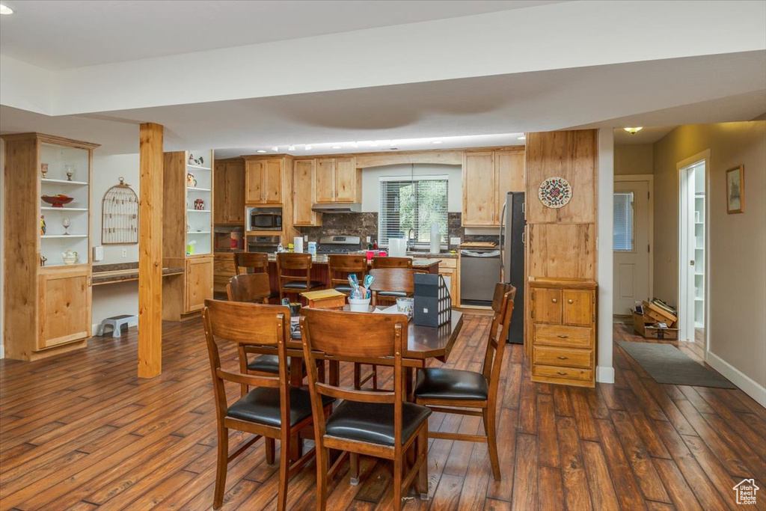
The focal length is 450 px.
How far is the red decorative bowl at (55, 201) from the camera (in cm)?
463.7
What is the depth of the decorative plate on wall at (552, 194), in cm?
411.3
